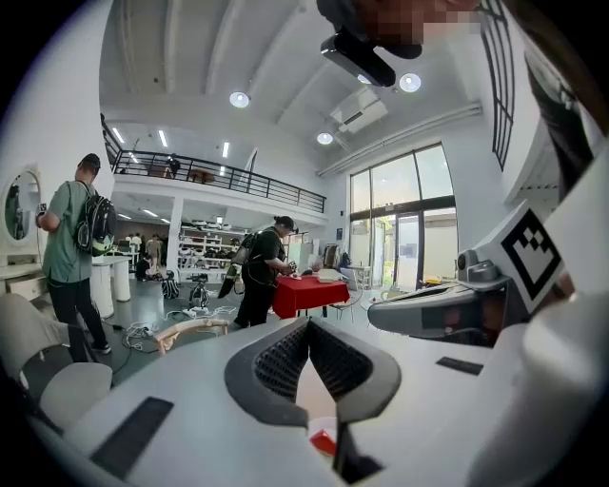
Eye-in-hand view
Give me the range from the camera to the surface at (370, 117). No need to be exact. 3.36 m.
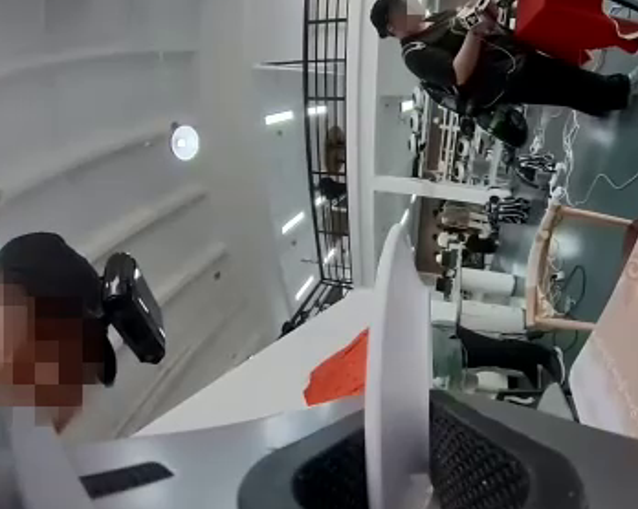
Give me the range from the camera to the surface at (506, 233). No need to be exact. 3.64 m.
